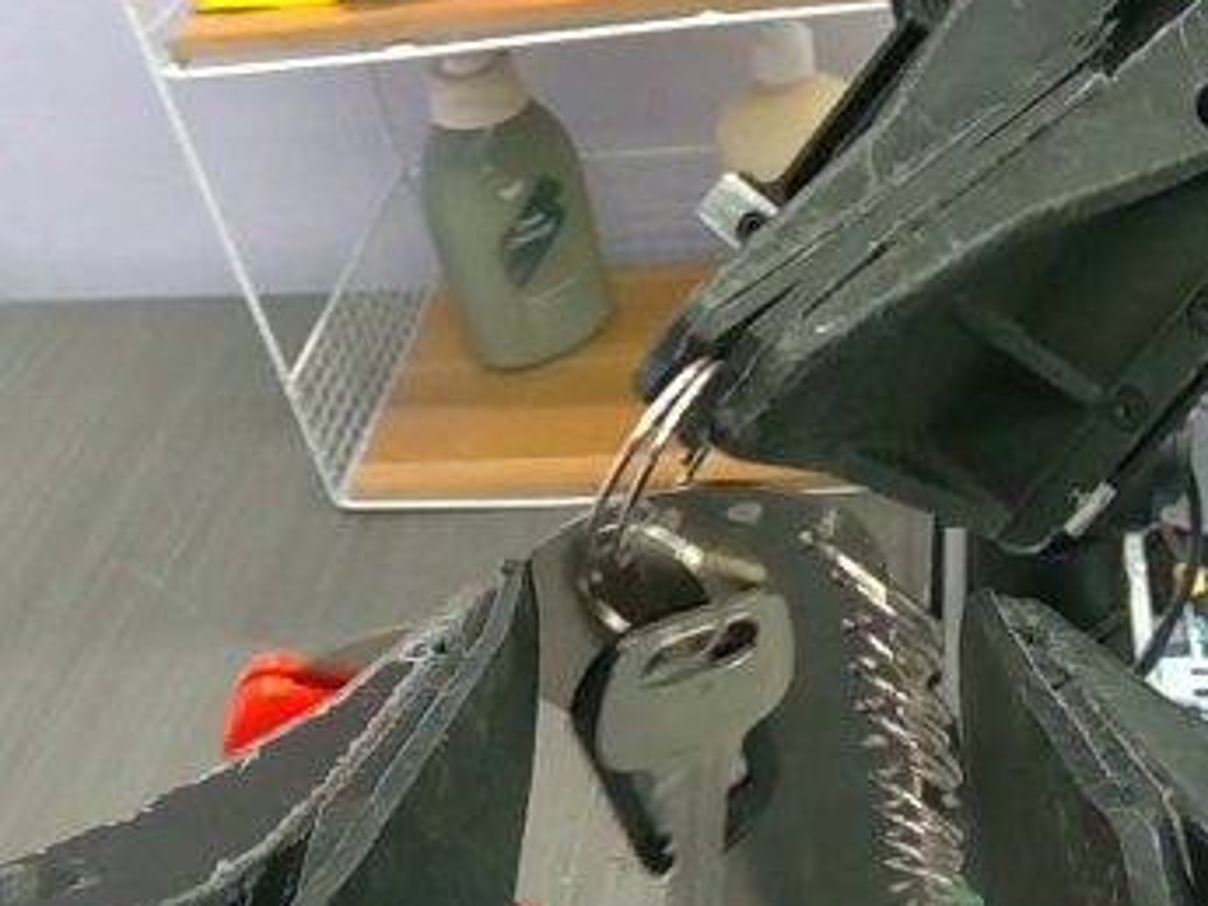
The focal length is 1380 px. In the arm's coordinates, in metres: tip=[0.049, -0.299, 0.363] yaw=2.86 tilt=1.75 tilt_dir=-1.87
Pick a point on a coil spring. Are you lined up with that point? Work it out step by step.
Coil spring: at (919, 785)
Where the gripper would land if lowered vertically: (769, 686)
Error right in the picture ~ 0.016 m
Error up in the picture ~ -0.004 m
Picture right, in the arm's axes = (cos(yaw), sin(yaw)) = (cos(2.86), sin(2.86)) = (-0.961, 0.278)
Picture up, in the arm's axes = (-sin(yaw), cos(yaw)) = (-0.278, -0.961)
Move = error right * picture right + error up * picture up = 0.016 * (-0.961, 0.278) + (-0.004) * (-0.278, -0.961) = (-0.014, 0.008) m
New position = tip + move = (0.049, -0.299) + (-0.014, 0.008) = (0.035, -0.291) m
Length of the move = sqrt((-0.014)**2 + 0.008**2) = 0.016 m
Lined up (within 0.02 m)? 0.016 < 0.02, so yes
